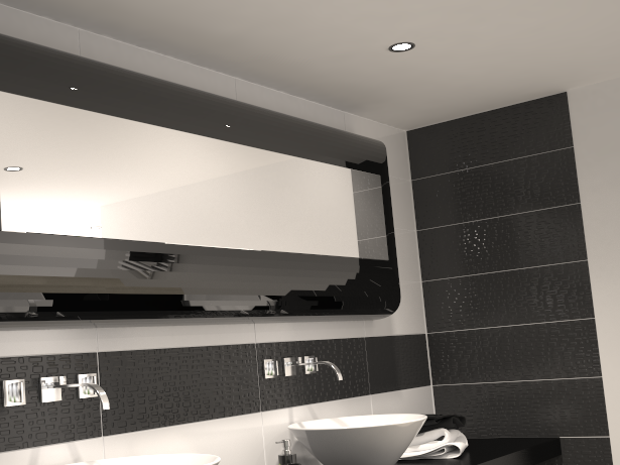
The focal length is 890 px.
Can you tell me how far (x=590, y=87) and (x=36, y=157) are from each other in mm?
2929

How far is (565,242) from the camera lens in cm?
447

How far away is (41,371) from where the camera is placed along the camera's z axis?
273cm

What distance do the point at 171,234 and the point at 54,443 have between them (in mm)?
761

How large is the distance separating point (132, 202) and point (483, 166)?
2436 millimetres

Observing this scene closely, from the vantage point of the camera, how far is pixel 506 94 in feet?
14.7

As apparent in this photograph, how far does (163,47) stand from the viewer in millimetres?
3362

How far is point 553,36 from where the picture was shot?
12.1 feet

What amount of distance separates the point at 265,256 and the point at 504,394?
6.06ft

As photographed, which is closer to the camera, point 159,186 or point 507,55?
point 159,186

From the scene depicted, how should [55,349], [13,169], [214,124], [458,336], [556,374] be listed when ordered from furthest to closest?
[458,336] → [556,374] → [214,124] → [55,349] → [13,169]

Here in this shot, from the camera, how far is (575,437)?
4380mm

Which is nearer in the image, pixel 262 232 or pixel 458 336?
pixel 262 232

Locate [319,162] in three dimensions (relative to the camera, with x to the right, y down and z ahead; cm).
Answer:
(4, -29, 374)

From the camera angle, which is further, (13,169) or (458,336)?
(458,336)

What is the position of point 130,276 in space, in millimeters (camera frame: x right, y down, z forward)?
(-564, 139, 2774)

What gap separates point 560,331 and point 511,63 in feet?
4.44

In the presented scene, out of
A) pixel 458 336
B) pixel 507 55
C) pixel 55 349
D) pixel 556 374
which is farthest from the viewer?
pixel 458 336

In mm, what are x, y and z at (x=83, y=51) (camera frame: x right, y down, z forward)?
(-789, -628, 3081)

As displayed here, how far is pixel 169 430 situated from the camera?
3147 millimetres

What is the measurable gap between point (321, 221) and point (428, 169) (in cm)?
140

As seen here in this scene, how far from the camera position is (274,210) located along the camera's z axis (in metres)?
3.43

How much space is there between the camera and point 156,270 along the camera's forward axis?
2.86 meters
